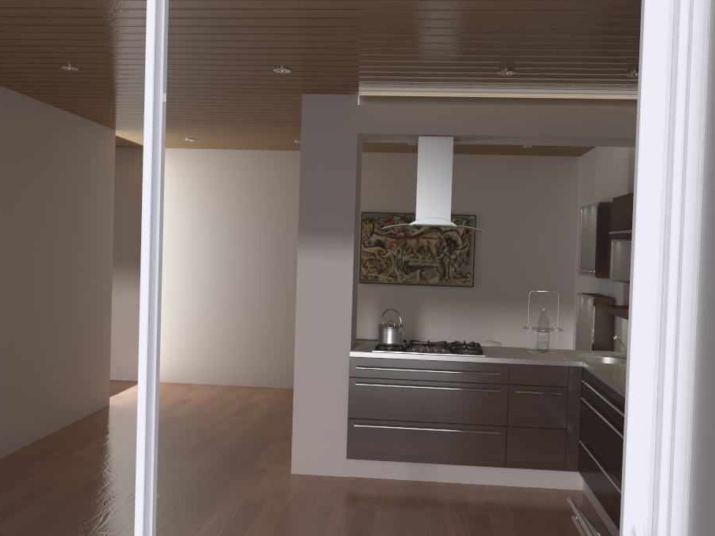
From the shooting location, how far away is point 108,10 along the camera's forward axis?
10.8 feet

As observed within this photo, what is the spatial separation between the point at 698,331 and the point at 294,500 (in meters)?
3.54

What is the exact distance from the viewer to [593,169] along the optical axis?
22.8ft

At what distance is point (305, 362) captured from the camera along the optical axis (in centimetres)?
498

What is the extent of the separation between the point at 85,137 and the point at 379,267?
331 centimetres

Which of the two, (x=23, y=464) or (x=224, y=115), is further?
(x=224, y=115)

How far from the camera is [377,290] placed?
7864 mm

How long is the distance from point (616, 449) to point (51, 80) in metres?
4.28

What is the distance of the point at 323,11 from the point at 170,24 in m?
0.81

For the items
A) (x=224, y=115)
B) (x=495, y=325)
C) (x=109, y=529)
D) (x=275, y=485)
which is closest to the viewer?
(x=109, y=529)

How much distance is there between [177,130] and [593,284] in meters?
4.14

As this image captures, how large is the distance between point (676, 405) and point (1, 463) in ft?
16.3

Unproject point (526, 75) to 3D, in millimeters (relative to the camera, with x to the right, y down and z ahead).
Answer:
(1022, -1162, 4197)

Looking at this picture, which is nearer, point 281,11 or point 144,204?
point 144,204

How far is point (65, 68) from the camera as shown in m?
4.41

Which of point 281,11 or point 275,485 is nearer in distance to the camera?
point 281,11

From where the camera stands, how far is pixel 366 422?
487cm

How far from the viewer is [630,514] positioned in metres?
1.47

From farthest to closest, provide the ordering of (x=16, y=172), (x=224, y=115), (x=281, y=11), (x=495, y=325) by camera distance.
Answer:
(x=495, y=325), (x=224, y=115), (x=16, y=172), (x=281, y=11)

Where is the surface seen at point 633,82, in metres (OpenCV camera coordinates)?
(1.70, -1.14, 4.28)

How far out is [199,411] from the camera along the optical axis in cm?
680

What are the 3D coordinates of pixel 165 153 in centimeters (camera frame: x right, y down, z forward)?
(-220, -132, 806)

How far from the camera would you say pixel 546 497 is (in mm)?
4655
